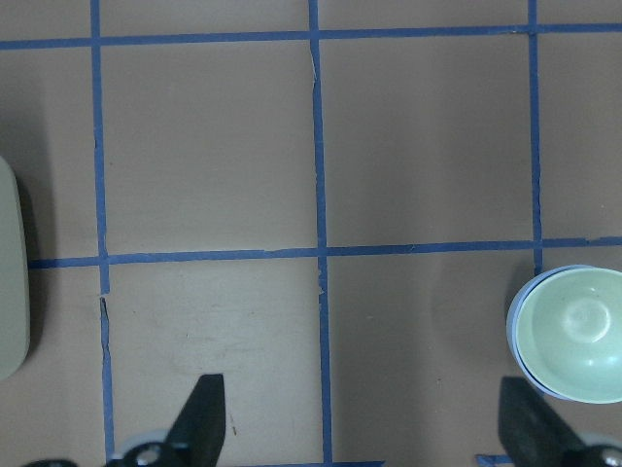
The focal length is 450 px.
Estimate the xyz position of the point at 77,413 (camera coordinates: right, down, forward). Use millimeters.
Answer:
(-265, 200, 505)

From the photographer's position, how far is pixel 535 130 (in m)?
0.503

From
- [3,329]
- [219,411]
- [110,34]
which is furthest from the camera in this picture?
[110,34]

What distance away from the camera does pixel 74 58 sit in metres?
0.501

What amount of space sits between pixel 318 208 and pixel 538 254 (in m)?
0.254

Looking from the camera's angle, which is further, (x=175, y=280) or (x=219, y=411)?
(x=175, y=280)

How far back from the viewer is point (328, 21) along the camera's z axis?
0.502 meters

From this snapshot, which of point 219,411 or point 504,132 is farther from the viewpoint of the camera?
point 504,132

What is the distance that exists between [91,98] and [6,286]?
22.1cm

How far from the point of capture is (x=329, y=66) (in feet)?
1.647

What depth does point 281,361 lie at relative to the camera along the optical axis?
0.504m

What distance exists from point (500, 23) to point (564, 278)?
28.8cm

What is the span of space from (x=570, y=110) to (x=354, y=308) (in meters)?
0.329

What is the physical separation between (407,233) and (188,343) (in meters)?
0.275

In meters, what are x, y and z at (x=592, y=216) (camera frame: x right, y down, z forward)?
(0.314, -0.021, 0.506)

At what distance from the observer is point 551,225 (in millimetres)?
506

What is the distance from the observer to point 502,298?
0.507 metres

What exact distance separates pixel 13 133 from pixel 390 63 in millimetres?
428

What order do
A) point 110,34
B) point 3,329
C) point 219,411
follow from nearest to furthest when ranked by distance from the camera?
1. point 219,411
2. point 3,329
3. point 110,34

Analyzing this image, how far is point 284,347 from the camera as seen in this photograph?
1.655 ft

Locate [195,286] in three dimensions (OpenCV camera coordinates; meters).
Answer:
(-0.131, 0.057, 0.503)

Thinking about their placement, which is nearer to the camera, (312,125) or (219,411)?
(219,411)

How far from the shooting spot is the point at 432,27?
19.76 inches
